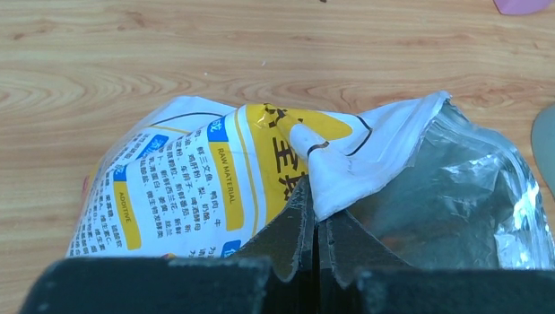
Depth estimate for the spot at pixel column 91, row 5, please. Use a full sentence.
The camera sees the spot at pixel column 91, row 5 at a depth of 43.4 cm.
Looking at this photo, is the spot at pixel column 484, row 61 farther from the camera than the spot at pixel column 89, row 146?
Yes.
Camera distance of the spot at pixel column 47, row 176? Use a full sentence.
The distance between the lens and the spot at pixel column 47, row 176 is 38.0 cm.
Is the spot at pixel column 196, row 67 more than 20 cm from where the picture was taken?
Yes.
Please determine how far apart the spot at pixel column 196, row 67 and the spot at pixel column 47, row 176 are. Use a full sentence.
From the spot at pixel column 196, row 67 to the spot at pixel column 47, row 176 it is 17.5 cm.
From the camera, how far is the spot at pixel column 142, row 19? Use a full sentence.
Measured from the camera, the spot at pixel column 142, row 19 is 43.6 cm away.
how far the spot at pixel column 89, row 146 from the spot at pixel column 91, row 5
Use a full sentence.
A string stretched from the spot at pixel column 89, row 146 to the spot at pixel column 91, row 5 would measure 16.0 cm.
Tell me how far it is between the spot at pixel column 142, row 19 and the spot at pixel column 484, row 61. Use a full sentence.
Measured in 3D, the distance from the spot at pixel column 142, row 19 to the spot at pixel column 484, row 61 is 41.9 cm.
